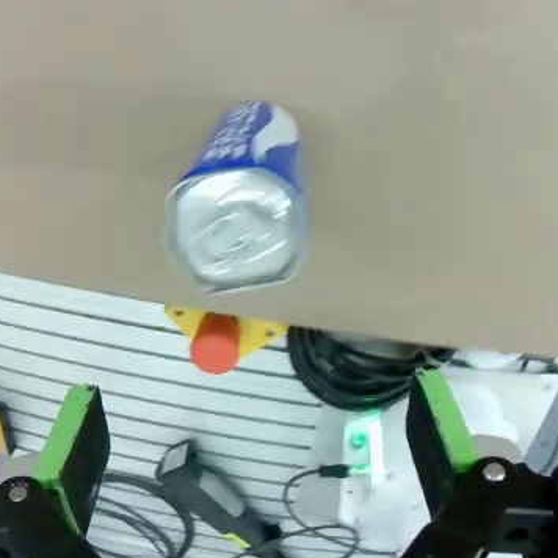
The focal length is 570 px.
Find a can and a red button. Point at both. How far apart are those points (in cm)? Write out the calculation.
Can: pixel (237, 215), depth: about 20.0 cm
Red button: pixel (217, 340), depth: about 40.0 cm
Offset in the image plane: about 9.1 cm
Depth offset = 40.0 - 20.0 = 20.0 cm
Total distance = sqrt(offset in the image plane^2 + depth offset^2) = sqrt(9.1^2 + 20.0^2) = 22.0 cm
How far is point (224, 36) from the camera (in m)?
0.303
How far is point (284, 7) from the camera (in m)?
0.292
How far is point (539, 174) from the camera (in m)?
0.306
